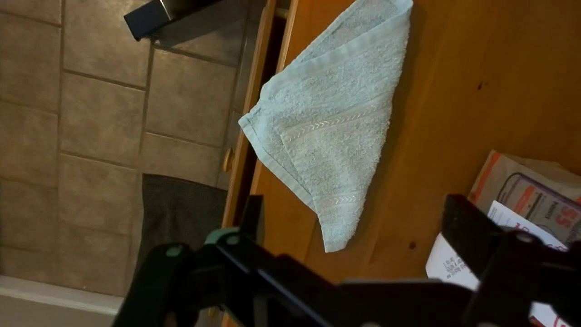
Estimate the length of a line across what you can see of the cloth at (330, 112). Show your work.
Actual span ≈ 14.5 cm
Edges: (261, 90), (386, 131)
Span in the image = √((386 - 261)² + (131 - 90)²) = 132 px
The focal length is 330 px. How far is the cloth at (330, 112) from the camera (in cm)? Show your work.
Depth = focal length × actual span / span in the image = 330 × 14.5 / 132 = 36.2 cm
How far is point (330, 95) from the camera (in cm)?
35.9
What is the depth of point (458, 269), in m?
0.365
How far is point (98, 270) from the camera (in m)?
1.501
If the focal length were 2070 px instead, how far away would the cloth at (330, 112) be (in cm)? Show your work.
Depth = focal length × actual span / span in the image = 2070 × 14.5 / 132 = 227.4 cm
